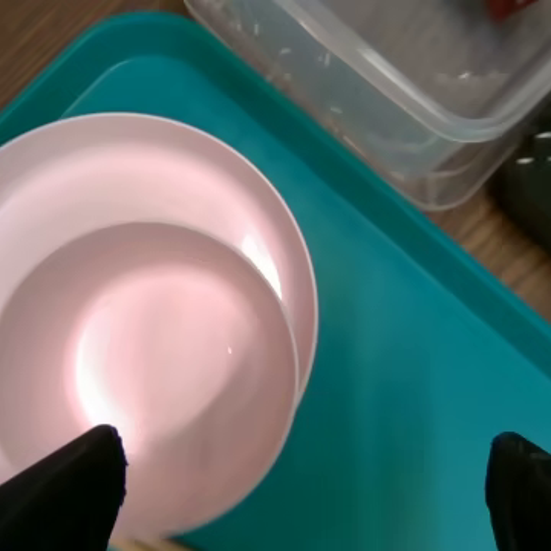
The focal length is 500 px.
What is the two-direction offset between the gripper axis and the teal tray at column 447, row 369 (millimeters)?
69 millimeters to the right, 75 millimeters down
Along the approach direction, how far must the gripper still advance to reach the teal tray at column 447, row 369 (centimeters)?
approximately 12.7 centimeters
